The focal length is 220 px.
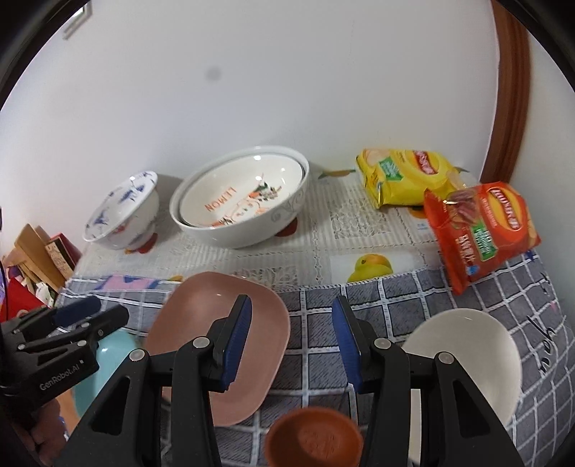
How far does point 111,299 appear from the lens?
0.783ft

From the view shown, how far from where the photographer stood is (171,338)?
19.9cm

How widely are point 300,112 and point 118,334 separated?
1.312ft

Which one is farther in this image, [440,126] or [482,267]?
[440,126]

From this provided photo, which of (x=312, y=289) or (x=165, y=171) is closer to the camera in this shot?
(x=312, y=289)

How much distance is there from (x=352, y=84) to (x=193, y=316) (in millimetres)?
392

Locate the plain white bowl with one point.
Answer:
(470, 356)

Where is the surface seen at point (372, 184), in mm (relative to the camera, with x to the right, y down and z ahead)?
(110, -84, 282)

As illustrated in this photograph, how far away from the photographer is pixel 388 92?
0.907 feet

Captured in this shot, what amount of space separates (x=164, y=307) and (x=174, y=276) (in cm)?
7.4

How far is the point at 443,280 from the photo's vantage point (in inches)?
7.92

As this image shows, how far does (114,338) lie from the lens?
0.577ft

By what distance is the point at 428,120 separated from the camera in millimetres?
303

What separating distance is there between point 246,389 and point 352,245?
0.196m

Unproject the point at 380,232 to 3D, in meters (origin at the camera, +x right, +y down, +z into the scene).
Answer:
(0.112, -0.016, 0.267)

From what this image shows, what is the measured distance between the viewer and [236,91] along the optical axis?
28.0cm

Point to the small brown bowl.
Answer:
(314,438)

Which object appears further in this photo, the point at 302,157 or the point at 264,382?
the point at 302,157

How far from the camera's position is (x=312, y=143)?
0.350 metres
